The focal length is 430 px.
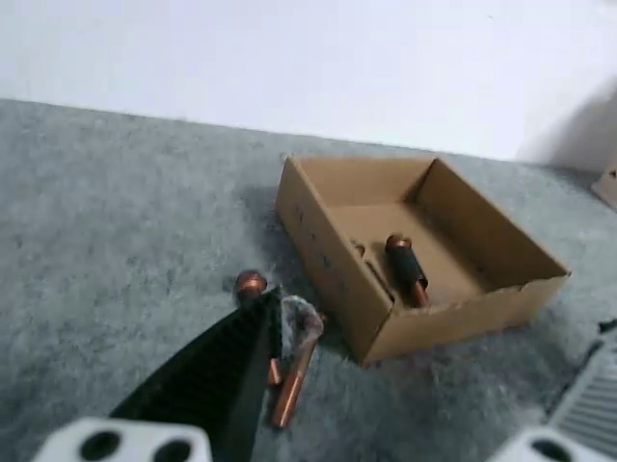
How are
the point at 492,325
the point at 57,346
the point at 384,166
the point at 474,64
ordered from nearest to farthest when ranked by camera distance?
the point at 57,346
the point at 492,325
the point at 384,166
the point at 474,64

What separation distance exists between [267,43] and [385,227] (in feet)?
0.698

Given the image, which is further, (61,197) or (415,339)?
(61,197)

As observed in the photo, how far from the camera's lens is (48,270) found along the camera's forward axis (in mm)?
260

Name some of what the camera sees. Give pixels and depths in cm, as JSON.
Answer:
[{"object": "bolts", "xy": [295, 376], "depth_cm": 23.1}, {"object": "box", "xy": [328, 251], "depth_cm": 27.9}]

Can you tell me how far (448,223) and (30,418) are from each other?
1.070 feet

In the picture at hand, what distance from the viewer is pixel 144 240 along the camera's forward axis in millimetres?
300

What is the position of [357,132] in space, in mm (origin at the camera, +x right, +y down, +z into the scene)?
(58, -115, 508)

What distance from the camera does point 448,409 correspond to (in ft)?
0.806

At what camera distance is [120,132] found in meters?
0.406

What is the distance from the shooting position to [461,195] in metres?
0.371

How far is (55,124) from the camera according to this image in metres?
0.391

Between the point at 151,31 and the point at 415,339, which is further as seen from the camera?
the point at 151,31

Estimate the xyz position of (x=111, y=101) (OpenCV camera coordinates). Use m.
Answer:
(-0.192, -0.126, 0.427)

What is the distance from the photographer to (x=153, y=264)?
0.930ft

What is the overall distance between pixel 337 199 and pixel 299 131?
146 mm

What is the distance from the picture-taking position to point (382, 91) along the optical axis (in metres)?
0.482

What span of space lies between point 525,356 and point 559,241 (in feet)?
0.617
